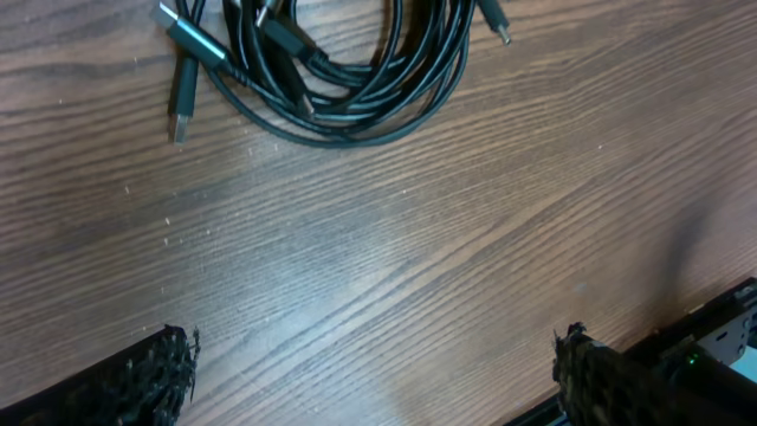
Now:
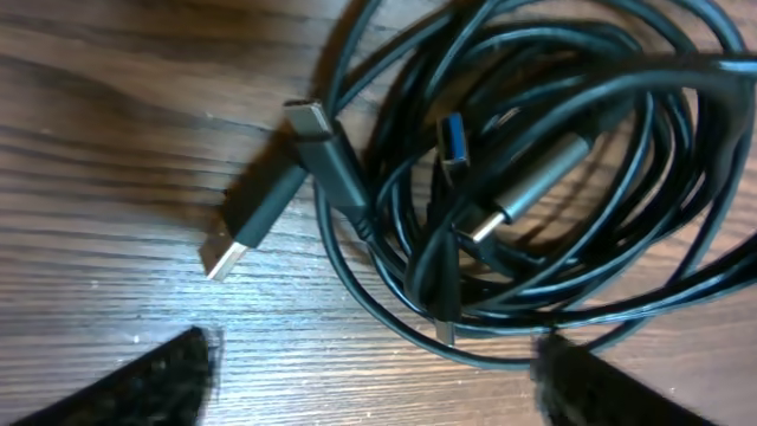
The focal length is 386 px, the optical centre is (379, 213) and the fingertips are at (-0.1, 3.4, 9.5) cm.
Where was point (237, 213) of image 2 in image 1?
[174, 103]
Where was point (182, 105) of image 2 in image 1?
[119, 59]
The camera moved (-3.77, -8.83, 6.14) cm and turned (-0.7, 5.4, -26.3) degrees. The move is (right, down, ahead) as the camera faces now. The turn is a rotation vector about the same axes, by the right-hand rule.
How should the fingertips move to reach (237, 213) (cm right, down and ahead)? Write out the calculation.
Same point in image 1: (174, 103)
Lens distortion: small
With the camera's turn undone = (174, 103) rotated by (0.7, -5.4, 26.3) degrees = (202, 0)
Shift in y = 0 - 213 = -213 px
Pixels from centre = 0 - 213 = -213 px
Depth = (focal length * move down - pixels from centre * move ahead) / shift = (386 * (-8.83) - (-213) * 6.14) / (-213) = (-3408.38 - (-1307.82)) / (-213) = -2100.56 / (-213) = 9.9 cm
Right of the camera = (x - centre x) * depth / focal length = (237 - 379) * 9.9 / 386 = -3.6 cm
Down from the camera = (y - centre y) * depth / focal length = (213 - 213) * 9.9 / 386 = 0.0 cm
Offset = (right, down, depth) - fingertips = (-3.6, 0.0, 9.9) - (-0.1, 3.4, 9.5) = (-3.5, -3.4, 0.4) cm
Would the fingertips close on that exact spot? no
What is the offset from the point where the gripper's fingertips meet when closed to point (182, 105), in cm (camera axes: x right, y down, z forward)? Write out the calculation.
Same point in image 1: (119, 59)
Lens distortion: small
With the camera's turn undone = (119, 59) rotated by (0.7, -5.4, 26.3) degrees = (168, -71)
Shift in y = -71 - 105 = -176 px
Pixels from centre = -71 - 213 = -284 px
Depth = (focal length * move down - pixels from centre * move ahead) / shift = (386 * (-8.83) - (-284) * 6.14) / (-176) = (-3408.38 - (-1743.76)) / (-176) = -1664.62 / (-176) = 9.5 cm
Right of the camera = (x - centre x) * depth / focal length = (182 - 379) * 9.5 / 386 = -4.8 cm
Down from the camera = (y - centre y) * depth / focal length = (105 - 213) * 9.5 / 386 = -2.7 cm
Offset = (right, down, depth) - fingertips = (-4.8, -2.7, 9.5) - (-0.1, 3.4, 9.5) = (-4.7, -6.1, 0.0) cm
Would the fingertips close on that exact spot? no
